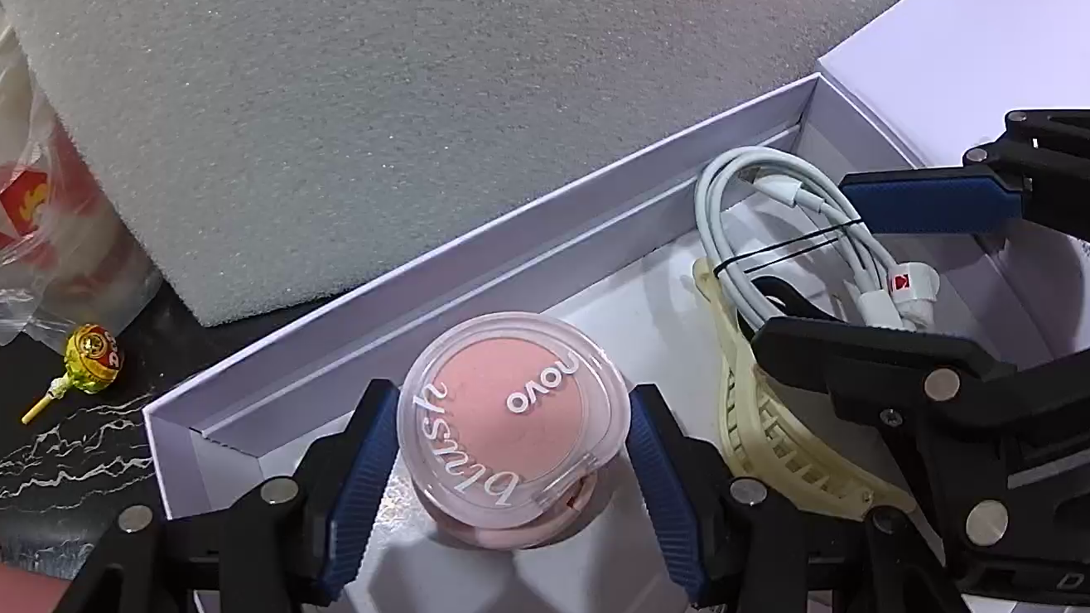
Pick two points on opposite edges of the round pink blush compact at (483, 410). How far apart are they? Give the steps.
Physical size ≈ 5.4 cm
Endpoints: (412, 363), (596, 486)
Size in the image = √((596 − 412)² + (486 − 363)²) = 221 px
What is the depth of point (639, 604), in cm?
12.3
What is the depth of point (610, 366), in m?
0.120
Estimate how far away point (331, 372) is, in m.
0.139
